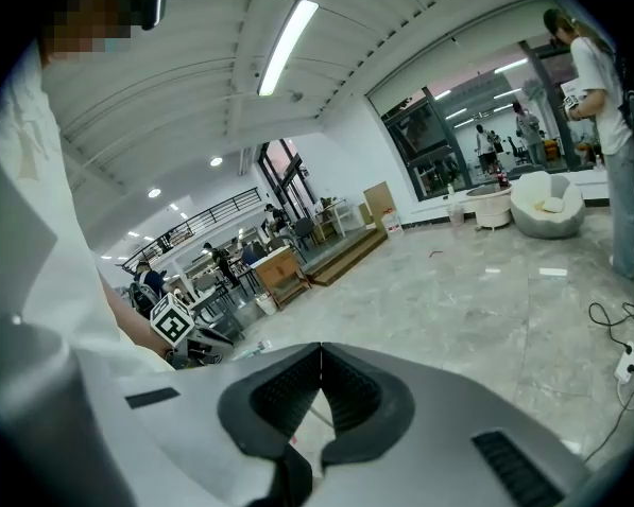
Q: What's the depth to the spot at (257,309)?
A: 2337 millimeters
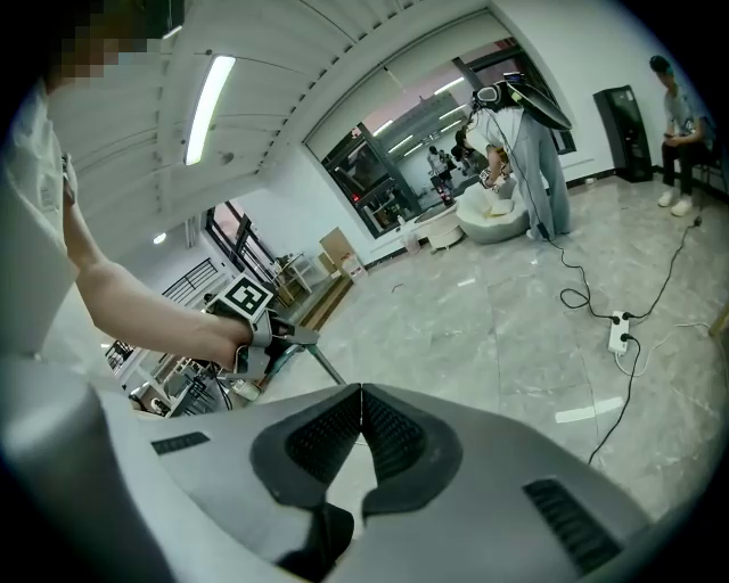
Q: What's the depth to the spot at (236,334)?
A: 222 millimeters
